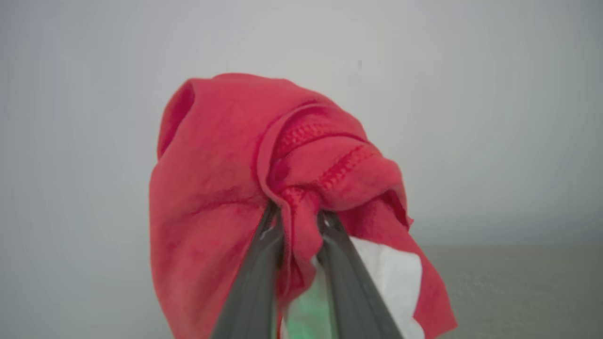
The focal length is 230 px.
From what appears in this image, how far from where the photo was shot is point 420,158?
1.542 feet

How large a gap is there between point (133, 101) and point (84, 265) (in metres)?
0.40

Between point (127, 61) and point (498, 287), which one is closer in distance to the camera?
point (498, 287)

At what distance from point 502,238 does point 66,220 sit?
3.285 ft

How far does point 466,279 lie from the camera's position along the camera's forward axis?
394 millimetres

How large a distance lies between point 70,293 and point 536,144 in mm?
1006

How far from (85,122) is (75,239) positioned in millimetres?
263

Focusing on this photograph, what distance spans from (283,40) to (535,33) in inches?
15.80

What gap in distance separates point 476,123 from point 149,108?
2.081 ft

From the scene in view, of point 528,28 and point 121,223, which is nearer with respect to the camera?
point 528,28

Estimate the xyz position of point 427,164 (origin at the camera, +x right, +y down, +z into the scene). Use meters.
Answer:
(0.265, 0.002, 0.474)

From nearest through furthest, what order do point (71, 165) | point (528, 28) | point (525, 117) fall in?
point (528, 28)
point (525, 117)
point (71, 165)

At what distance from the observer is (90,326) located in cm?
50.7

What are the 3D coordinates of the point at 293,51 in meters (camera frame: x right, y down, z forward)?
(-0.011, -0.199, 0.408)

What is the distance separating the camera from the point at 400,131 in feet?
1.47

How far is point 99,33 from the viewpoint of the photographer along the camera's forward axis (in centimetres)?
42.1

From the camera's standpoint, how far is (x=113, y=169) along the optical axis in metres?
0.52

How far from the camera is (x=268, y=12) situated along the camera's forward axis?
1.263ft

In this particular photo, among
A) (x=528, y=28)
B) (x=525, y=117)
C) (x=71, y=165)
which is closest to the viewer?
(x=528, y=28)

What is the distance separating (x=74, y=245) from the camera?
49.2 cm

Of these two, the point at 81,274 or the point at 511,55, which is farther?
the point at 81,274

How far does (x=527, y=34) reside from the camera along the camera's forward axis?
1.097 ft

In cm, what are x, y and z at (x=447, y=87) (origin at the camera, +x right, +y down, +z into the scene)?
(25.7, -13.2, 39.3)
